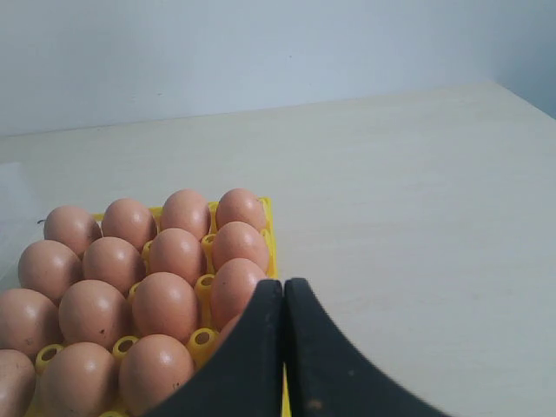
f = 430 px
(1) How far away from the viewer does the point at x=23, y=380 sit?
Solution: 9.8 in, roughly.
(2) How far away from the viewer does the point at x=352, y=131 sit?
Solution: 23.7 in, roughly.
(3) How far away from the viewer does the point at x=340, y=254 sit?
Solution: 15.5 in, roughly.
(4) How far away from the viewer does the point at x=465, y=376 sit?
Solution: 11.3 in, roughly.
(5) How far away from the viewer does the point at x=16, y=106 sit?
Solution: 26.0 in, roughly.
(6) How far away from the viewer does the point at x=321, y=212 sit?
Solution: 17.7 in, roughly.
